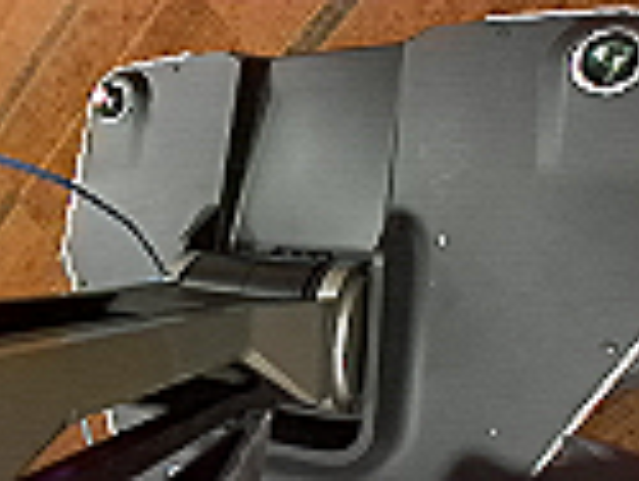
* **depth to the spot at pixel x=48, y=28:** 95.6 centimeters.
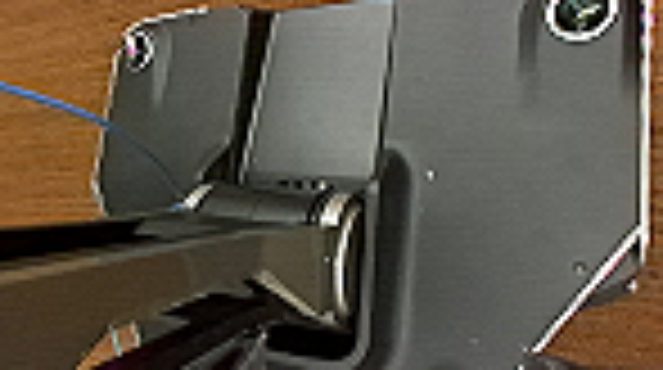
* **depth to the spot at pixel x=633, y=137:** 35.6 centimeters.
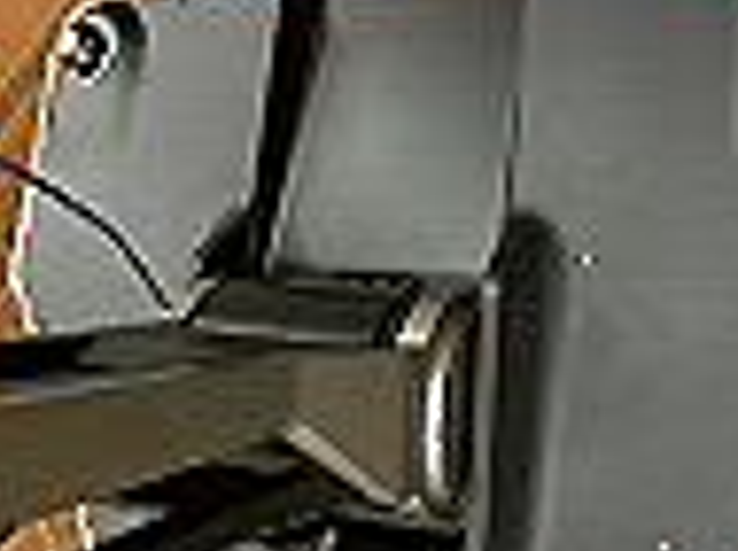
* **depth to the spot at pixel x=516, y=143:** 43.1 centimeters.
